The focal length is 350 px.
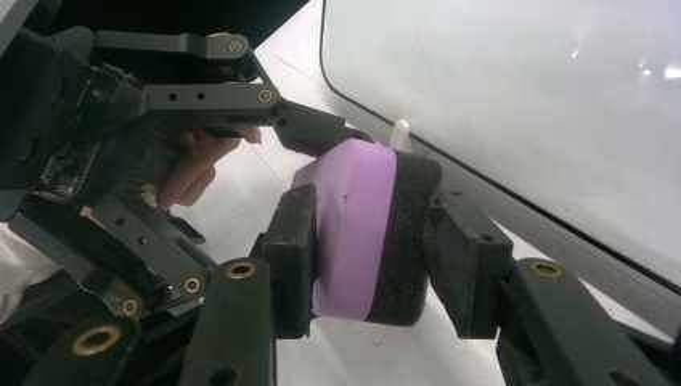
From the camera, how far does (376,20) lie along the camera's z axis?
0.228m

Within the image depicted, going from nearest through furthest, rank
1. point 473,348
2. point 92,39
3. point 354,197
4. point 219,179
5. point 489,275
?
point 489,275
point 354,197
point 92,39
point 473,348
point 219,179

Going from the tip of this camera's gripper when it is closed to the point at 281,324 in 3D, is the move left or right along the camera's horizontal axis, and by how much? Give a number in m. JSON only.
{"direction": "left", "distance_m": 0.021}

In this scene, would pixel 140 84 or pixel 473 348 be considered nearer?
pixel 140 84

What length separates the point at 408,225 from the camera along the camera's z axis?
0.308 feet

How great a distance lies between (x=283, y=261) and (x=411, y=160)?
0.049 meters

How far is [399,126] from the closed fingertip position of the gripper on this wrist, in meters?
0.126

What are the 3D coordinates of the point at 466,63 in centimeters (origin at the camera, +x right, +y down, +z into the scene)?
(6.5, -6.6, 17.7)

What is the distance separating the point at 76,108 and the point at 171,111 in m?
0.029

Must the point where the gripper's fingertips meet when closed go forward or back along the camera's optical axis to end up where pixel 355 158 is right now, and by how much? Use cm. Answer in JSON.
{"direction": "back", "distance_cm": 1.8}

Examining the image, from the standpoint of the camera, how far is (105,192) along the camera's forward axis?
0.398 feet

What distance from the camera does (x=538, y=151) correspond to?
0.509ft

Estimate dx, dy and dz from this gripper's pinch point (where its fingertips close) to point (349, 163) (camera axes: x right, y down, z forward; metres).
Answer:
(-0.006, -0.015, -0.017)

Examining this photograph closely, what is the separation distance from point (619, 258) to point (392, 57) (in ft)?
0.526

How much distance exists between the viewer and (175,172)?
0.163 metres

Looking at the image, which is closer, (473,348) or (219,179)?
(473,348)

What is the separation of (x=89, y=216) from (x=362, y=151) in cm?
11.0

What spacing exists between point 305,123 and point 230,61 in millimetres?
36

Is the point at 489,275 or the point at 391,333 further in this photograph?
the point at 391,333

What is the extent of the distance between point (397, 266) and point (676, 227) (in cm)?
10.5

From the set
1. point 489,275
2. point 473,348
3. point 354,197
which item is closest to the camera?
point 489,275

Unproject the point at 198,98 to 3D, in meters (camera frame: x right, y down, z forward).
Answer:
(-0.051, -0.033, 0.124)

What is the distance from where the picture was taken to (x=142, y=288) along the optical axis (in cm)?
12.0

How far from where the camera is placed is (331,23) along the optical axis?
0.890ft

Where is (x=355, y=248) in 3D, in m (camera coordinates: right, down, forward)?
(0.004, 0.015, 0.092)

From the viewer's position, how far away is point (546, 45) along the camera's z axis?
5.66 inches

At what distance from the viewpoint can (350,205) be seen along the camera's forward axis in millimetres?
92
